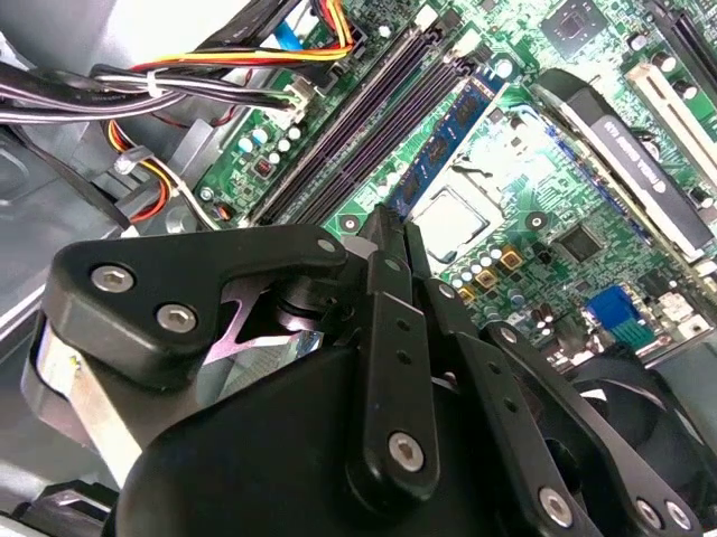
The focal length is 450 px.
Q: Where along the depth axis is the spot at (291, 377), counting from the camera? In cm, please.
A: Close to 7.8 centimeters.
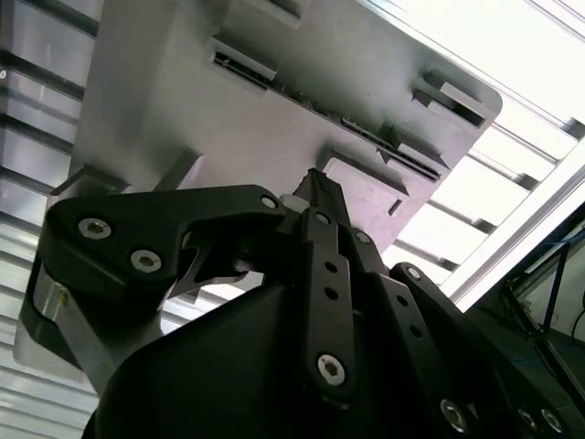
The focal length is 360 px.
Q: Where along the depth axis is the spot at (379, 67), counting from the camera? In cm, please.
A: Close to 19.6 centimeters.
